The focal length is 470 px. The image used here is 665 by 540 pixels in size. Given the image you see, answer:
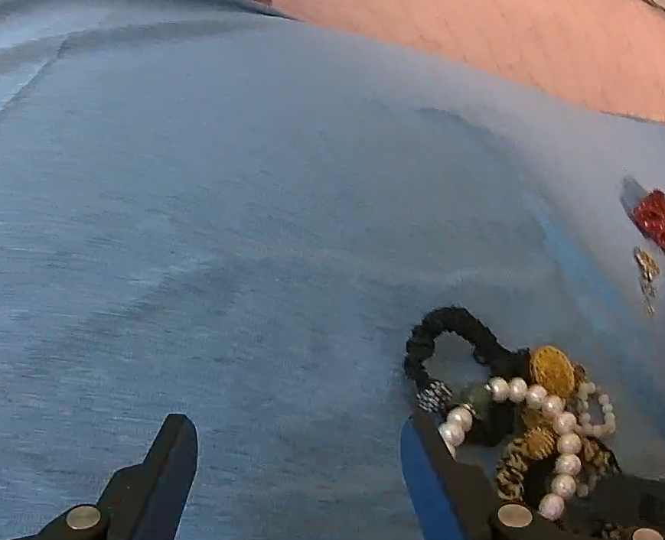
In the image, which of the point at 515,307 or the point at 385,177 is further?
the point at 385,177

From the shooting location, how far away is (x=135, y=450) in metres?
0.135

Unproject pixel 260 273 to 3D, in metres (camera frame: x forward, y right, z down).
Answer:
(0.200, -0.031, 0.001)

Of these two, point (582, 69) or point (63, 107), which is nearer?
point (63, 107)

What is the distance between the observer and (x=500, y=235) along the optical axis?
0.267 m

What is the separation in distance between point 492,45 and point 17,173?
0.523 metres

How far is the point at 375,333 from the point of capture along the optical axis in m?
0.195

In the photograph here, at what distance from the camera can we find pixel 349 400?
0.560 ft

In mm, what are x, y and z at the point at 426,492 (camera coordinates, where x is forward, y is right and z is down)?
(91, 21, 47)

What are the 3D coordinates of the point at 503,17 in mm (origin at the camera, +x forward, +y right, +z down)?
(486, 210, -307)

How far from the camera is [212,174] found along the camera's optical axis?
23.4 cm

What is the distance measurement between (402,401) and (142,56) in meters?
0.299

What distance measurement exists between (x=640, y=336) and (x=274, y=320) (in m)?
0.227

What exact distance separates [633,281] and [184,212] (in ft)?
0.976

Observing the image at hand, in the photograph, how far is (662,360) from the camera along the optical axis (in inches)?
9.43

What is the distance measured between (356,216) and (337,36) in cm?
28.4

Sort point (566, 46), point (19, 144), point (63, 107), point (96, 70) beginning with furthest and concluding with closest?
point (566, 46) > point (96, 70) > point (63, 107) > point (19, 144)

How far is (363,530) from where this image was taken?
0.453 feet

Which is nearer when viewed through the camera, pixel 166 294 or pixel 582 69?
pixel 166 294

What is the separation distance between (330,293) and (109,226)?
10.4 cm

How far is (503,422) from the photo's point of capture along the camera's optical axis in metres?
0.173

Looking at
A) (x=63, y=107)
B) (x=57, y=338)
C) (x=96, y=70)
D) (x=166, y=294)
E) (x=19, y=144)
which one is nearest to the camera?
(x=57, y=338)

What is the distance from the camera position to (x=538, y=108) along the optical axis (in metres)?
0.447
